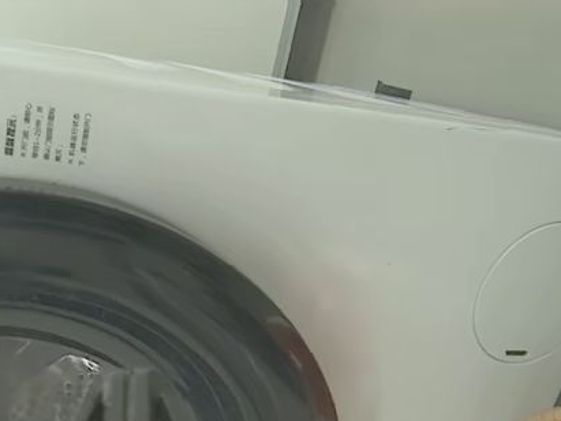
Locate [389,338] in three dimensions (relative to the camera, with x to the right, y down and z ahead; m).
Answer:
(0.080, 0.094, 0.511)

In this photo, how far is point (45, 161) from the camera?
40.3 cm

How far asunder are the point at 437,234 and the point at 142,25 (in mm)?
694

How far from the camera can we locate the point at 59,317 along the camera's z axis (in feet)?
1.36

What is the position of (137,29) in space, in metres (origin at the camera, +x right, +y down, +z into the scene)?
(-0.216, -0.262, 1.054)

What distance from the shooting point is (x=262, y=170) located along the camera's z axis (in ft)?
1.49

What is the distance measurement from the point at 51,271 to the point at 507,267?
332mm

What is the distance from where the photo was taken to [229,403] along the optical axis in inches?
17.87

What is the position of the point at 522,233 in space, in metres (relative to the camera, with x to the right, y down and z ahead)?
(0.171, 0.019, 0.534)

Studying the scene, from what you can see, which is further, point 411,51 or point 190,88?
point 411,51

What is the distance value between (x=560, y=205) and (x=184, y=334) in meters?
0.29

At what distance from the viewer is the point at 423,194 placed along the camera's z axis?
49.8 cm

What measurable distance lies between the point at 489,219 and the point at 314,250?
13.2 cm

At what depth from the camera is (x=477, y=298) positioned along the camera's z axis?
1.743ft

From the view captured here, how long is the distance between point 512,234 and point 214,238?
8.78 inches

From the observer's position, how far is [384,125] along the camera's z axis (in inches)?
18.84

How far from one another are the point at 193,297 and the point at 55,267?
8.8 centimetres

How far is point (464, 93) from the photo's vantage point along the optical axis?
0.83 meters

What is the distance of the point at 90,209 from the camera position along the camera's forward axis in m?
0.40
